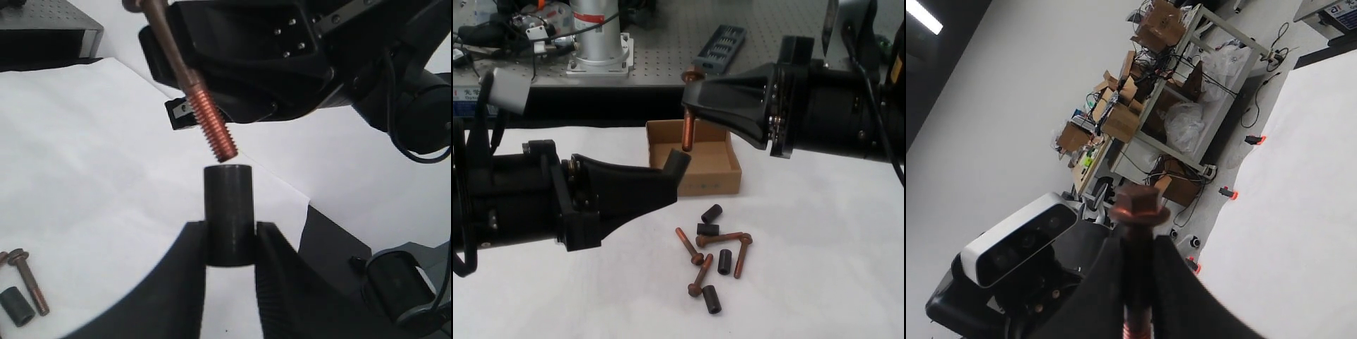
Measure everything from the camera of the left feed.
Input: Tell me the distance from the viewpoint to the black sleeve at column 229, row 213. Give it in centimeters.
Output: Roughly 11.8 centimeters.
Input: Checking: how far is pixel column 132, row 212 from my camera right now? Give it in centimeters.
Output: The depth is 50.7 centimeters.
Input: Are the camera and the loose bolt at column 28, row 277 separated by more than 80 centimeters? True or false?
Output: false
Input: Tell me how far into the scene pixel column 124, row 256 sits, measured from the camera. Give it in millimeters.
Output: I'd estimate 442 millimeters.
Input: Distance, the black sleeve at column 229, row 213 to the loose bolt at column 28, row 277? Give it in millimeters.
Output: Looks like 324 millimeters.
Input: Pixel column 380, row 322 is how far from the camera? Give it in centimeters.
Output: Somewhere near 6.4 centimeters.
